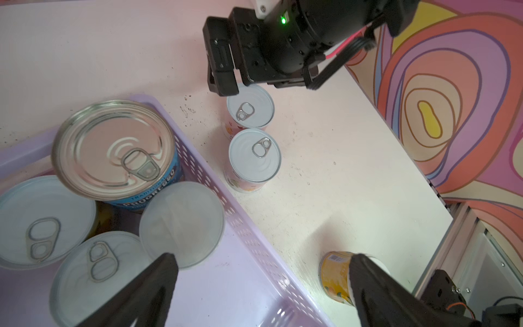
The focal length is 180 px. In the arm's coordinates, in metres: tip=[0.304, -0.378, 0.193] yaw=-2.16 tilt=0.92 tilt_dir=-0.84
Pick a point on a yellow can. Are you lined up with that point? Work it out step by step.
Yellow can: at (333, 273)
Where the gripper would land, going straight down: (222, 253)
Offset right in the image ≈ 0.150 m
Offset up in the image ≈ -0.024 m
Image right, in the arm's axes = (cos(yaw), sin(yaw)) = (cos(-2.16), sin(-2.16)) = (-0.556, -0.831)
Image up, in the arm's axes = (-sin(yaw), cos(yaw)) = (0.831, -0.556)
Move = offset right * image right + offset up * image up = 0.150 * (-0.556, -0.831) + (-0.024) * (0.831, -0.556) = (-0.103, -0.111) m
Target = tip + move = (0.304, -0.378) + (-0.103, -0.111) = (0.201, -0.489) m
Length of the move = sqrt((-0.103)^2 + (-0.111)^2) = 0.151 m
Lined up (within 0.02 m)? 0.151 >= 0.02, so no
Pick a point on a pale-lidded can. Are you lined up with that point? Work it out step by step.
Pale-lidded can: at (115, 159)
Where the gripper would land, going straight down: (222, 253)
Offset right in the image ≈ -0.107 m
Offset up in the image ≈ 0.070 m
Image right, in the arm's axes = (cos(yaw), sin(yaw)) = (cos(-2.16), sin(-2.16)) = (-0.556, -0.831)
Image up, in the arm's axes = (-sin(yaw), cos(yaw)) = (0.831, -0.556)
Move = offset right * image right + offset up * image up = -0.107 * (-0.556, -0.831) + 0.070 * (0.831, -0.556) = (0.118, 0.050) m
Target = tip + move = (0.304, -0.378) + (0.118, 0.050) = (0.422, -0.328) m
Length of the move = sqrt(0.118^2 + 0.050^2) = 0.128 m
Lined up (within 0.02 m)? 0.128 >= 0.02, so no
